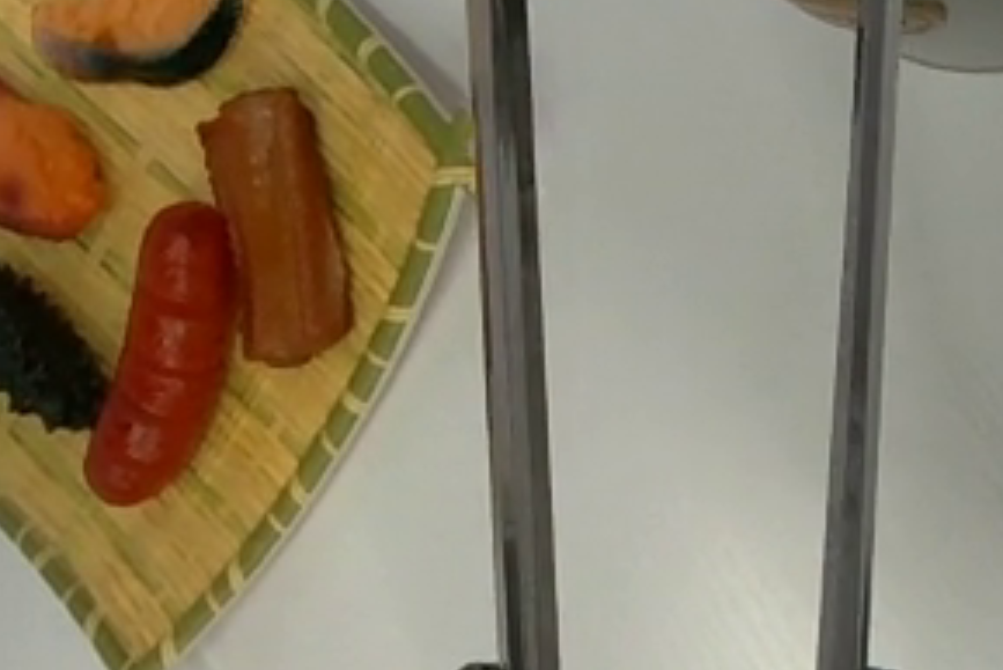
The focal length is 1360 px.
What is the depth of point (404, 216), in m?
0.364
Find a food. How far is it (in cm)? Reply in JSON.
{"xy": [12, 157], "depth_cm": 39.5}
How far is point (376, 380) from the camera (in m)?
0.382
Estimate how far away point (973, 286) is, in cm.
32.7
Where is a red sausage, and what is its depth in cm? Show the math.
Position in the image: (175, 359)
Endpoints: (134, 500), (211, 207)
Span in the image = sqrt((211 - 134)^2 + (500 - 207)^2) = 303 px
True span: about 9.0 cm
Distance from the camera = focal length * true span / span in the image = 1360 * 9.0 / 303 = 40.4 cm
